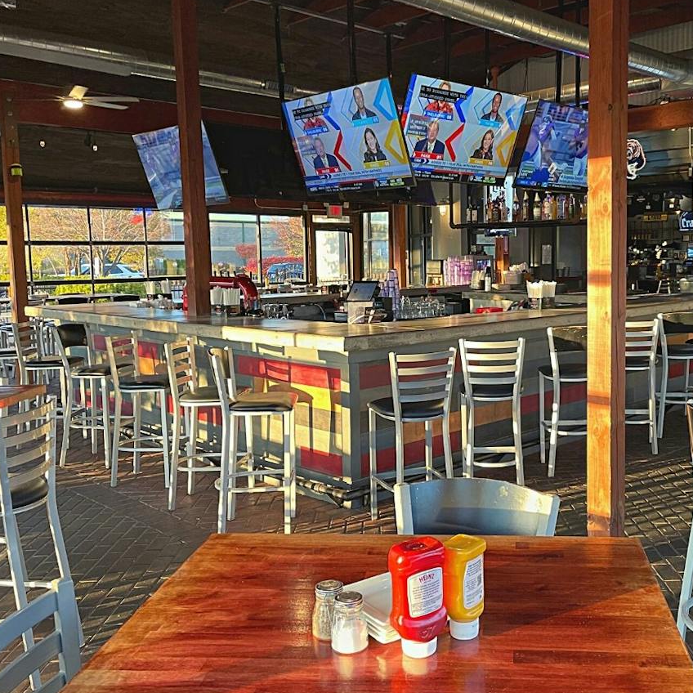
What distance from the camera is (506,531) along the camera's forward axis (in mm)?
2221

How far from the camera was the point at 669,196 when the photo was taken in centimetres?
1064

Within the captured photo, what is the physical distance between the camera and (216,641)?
1.55 m

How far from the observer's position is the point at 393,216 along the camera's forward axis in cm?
1354

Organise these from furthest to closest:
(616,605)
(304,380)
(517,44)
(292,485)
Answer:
(517,44) > (304,380) > (292,485) > (616,605)

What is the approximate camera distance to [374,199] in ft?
25.2

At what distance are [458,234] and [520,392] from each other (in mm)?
8559

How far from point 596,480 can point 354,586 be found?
2.37 m

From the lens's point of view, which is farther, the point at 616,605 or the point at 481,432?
the point at 481,432

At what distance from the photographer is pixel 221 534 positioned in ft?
6.87

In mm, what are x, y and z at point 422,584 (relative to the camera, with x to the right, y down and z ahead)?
(146, 455, 1442)

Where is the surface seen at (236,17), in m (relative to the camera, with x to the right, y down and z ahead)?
(-1.31, -3.91, 8.89)

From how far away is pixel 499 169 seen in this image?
7.73 meters

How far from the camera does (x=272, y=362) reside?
5415 millimetres

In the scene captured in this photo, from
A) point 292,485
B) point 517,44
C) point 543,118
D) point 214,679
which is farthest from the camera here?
point 517,44

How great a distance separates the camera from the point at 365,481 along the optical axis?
16.3 feet

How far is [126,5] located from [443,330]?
5.68 metres

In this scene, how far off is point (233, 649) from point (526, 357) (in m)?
4.93

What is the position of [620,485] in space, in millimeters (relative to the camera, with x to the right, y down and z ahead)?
(1359, 686, 3727)

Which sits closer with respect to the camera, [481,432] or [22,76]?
[481,432]

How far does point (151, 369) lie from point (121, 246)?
757 cm

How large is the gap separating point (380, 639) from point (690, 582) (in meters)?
1.93

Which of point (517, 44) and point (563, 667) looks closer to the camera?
point (563, 667)
